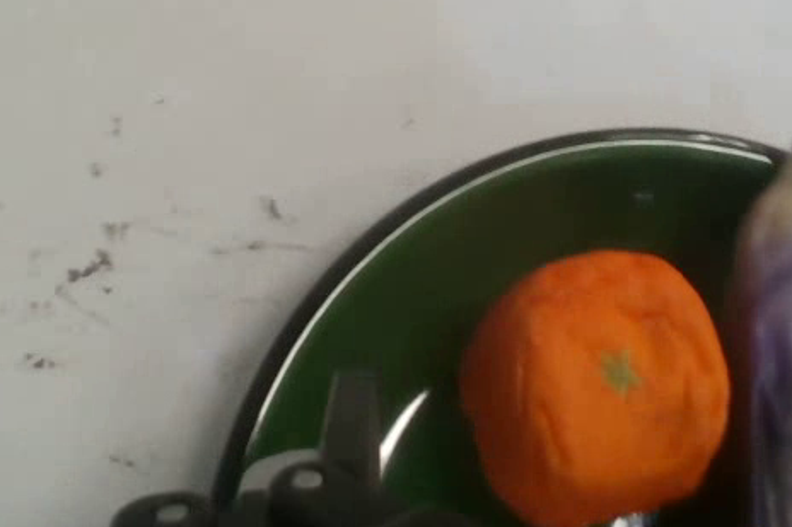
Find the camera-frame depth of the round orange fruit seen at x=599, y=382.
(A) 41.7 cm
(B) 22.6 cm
(B) 22.6 cm
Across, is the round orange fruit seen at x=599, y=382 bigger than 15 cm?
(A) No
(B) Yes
(A) No
